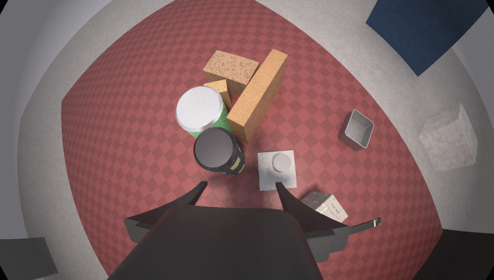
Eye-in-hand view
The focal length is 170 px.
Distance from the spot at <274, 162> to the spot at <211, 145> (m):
0.123 m
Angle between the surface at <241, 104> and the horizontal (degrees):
0°
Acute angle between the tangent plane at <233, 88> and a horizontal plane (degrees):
90°
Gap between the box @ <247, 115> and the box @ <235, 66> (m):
0.017 m
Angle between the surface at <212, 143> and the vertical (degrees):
90°
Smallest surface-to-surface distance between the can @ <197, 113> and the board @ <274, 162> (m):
0.061 m
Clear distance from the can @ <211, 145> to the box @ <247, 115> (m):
0.020 m
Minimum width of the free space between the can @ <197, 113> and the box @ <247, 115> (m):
0.008 m
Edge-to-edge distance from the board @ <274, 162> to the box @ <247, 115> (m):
0.027 m
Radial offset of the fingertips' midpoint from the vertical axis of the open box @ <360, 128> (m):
0.242 m
